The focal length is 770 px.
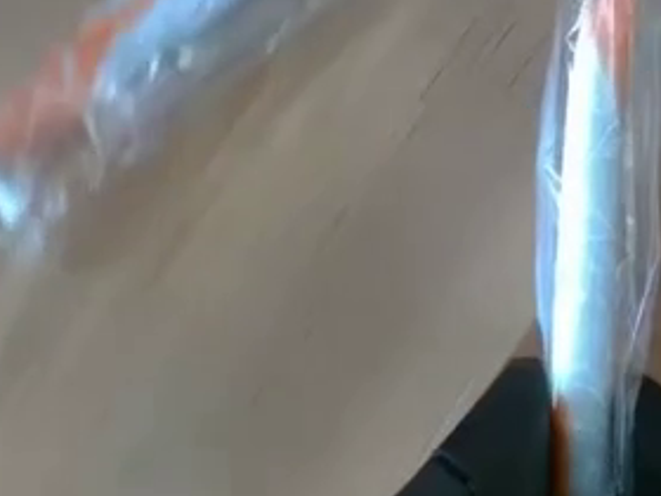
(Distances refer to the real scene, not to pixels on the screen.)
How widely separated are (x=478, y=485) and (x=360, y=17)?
0.264 ft

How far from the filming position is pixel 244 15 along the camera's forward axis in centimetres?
12.8

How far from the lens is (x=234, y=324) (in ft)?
0.412

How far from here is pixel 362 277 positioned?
0.397 ft

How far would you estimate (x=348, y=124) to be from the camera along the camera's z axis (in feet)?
0.403

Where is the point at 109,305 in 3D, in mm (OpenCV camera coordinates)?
(-34, 9, 131)

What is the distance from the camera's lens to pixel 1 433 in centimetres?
13.4

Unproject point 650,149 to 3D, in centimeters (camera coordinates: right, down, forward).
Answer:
(4.8, -1.5, 10.9)

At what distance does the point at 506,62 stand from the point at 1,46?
82 millimetres

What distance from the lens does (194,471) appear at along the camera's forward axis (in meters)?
0.126

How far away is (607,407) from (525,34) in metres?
0.061

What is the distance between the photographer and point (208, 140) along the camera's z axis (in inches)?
5.06

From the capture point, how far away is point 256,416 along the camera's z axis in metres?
0.124

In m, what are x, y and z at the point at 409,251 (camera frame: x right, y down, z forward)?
(0.013, 0.001, 0.119)

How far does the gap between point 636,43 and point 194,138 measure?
0.232 feet

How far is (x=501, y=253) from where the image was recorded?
115 mm

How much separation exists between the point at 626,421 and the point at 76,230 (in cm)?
9.2

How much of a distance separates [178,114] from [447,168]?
0.044 m
